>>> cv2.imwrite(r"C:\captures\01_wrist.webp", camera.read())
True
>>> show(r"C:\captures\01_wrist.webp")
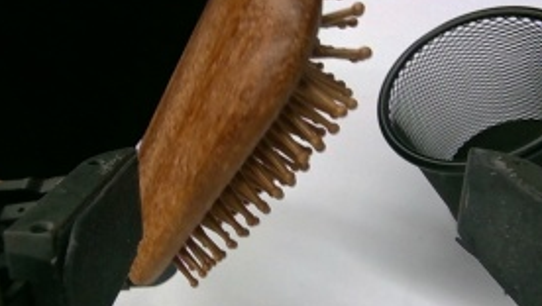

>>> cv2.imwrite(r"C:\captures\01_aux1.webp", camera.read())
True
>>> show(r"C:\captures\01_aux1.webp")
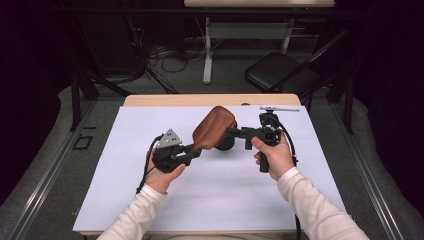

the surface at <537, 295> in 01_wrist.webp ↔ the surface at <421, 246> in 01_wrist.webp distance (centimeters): 20
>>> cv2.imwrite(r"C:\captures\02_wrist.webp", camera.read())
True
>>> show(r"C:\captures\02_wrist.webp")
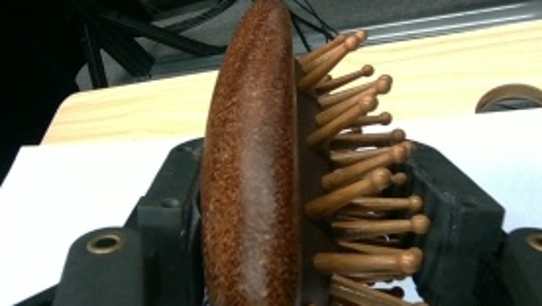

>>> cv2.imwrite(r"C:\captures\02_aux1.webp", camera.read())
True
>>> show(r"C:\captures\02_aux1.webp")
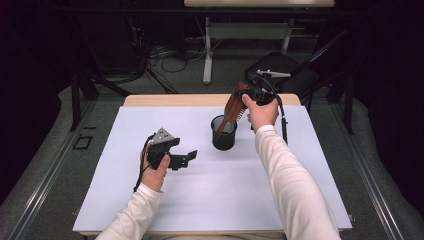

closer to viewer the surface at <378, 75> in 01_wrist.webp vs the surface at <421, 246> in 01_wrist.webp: surface at <421, 246> in 01_wrist.webp
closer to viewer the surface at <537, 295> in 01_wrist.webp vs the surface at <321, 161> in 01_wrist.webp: surface at <537, 295> in 01_wrist.webp
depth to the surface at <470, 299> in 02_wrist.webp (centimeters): 8
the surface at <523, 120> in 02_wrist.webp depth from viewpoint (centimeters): 28
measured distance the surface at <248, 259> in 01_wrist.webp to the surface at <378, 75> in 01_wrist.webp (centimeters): 19
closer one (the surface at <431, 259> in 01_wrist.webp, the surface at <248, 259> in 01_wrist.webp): surface at <431, 259> in 01_wrist.webp
